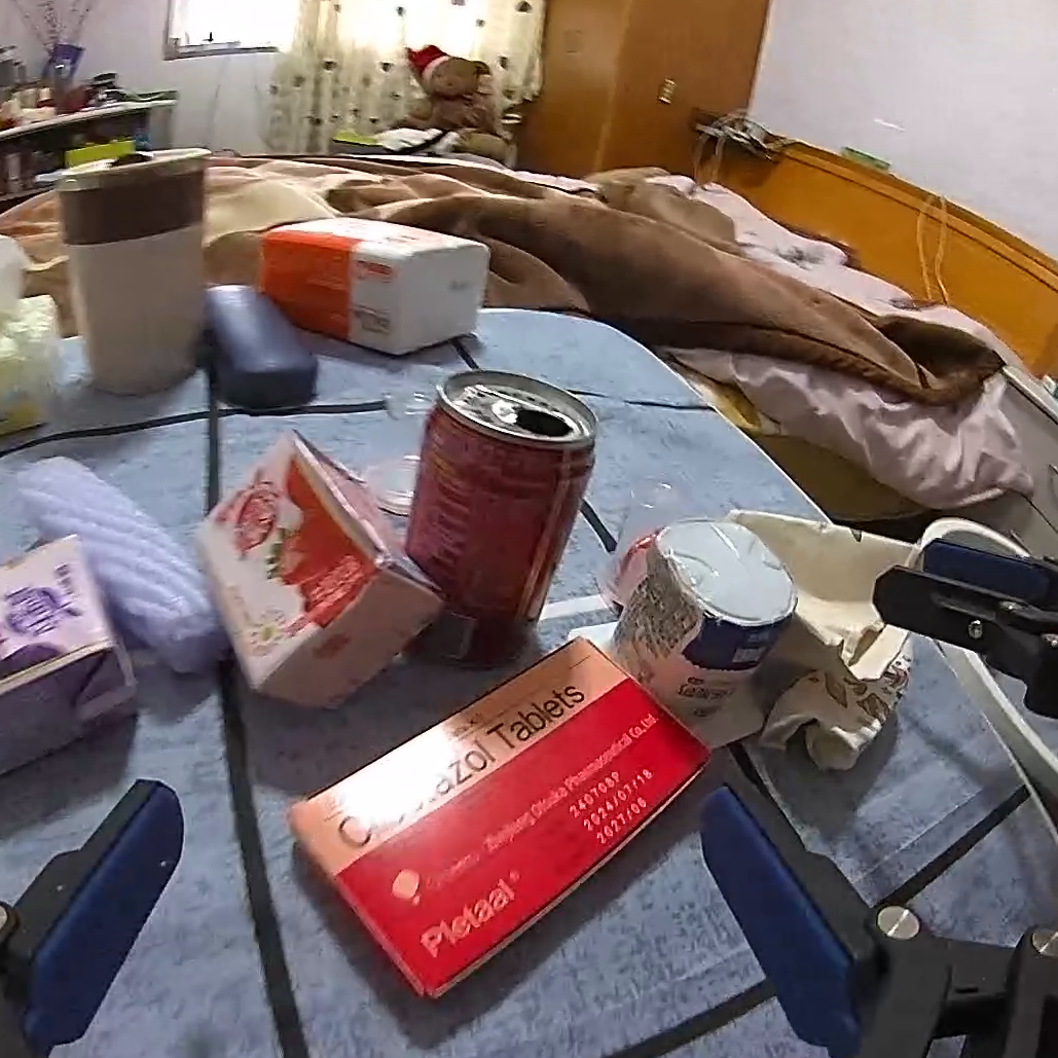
Making a two-panel strip of the tumbler at 134,267 and the can at 501,514 arranged as they are in the photo, which panel goes on the left, the tumbler at 134,267 or the can at 501,514? -> The tumbler.
Which is horizontally closer to the left edge of the image, the can at 501,514 or the tumbler at 134,267? -> The tumbler.
If the camera pans steadily, which direction, left or right, keeps the yogurt cup at 710,617 in view the longest? -> Right.
